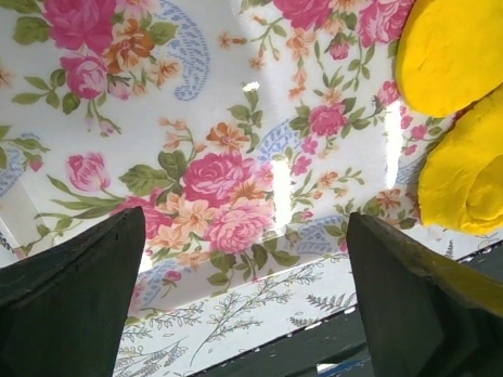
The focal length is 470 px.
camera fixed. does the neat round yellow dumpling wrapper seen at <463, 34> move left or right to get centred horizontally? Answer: Left
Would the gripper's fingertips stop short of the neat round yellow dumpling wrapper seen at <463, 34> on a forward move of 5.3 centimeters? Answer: Yes
